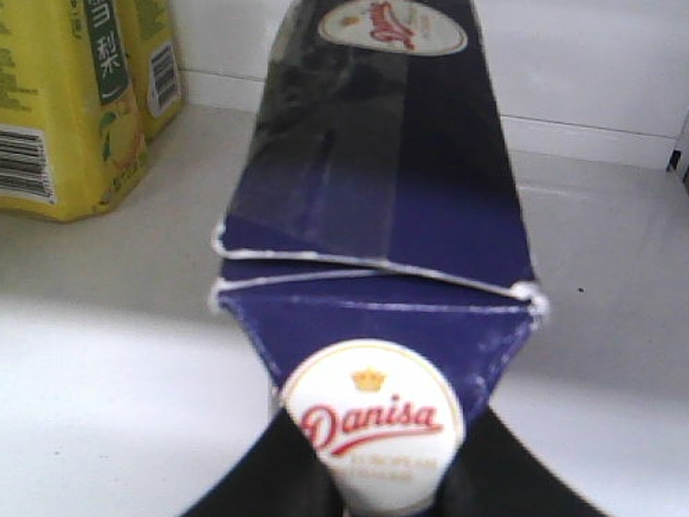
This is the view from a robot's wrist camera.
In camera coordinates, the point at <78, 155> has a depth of 27 centimeters.
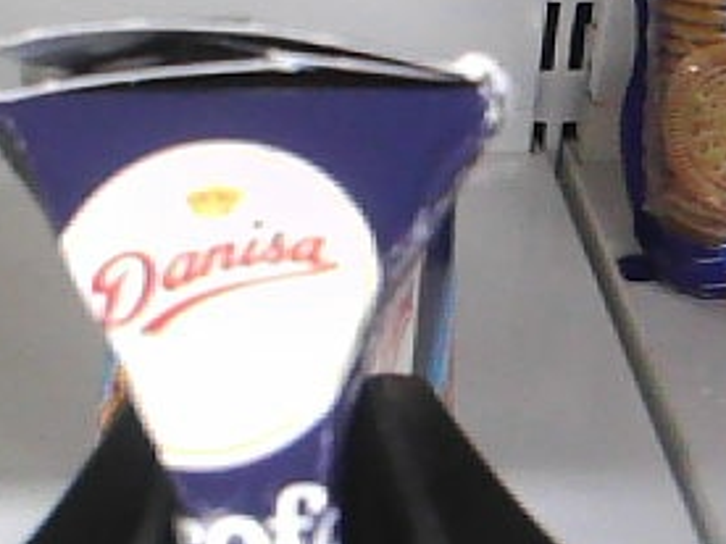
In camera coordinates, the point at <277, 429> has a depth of 9 centimeters.
